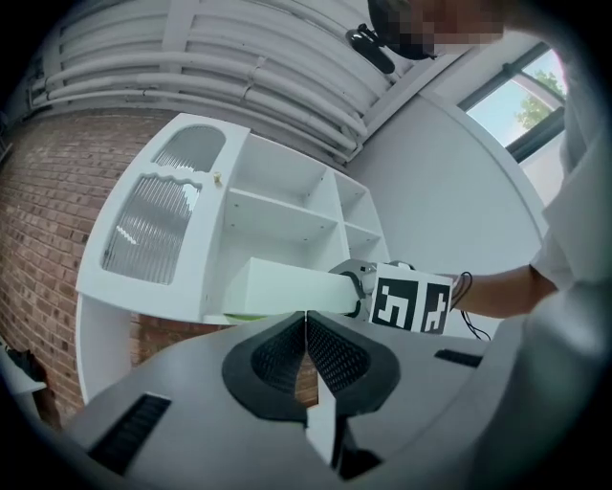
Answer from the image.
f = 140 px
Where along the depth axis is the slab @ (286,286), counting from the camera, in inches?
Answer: 6.3
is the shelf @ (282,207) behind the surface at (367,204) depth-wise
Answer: no
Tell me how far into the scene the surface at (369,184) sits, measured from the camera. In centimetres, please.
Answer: 119.7
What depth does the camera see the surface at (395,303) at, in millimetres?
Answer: 118
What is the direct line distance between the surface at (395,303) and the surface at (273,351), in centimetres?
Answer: 11.5
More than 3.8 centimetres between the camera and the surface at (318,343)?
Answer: yes
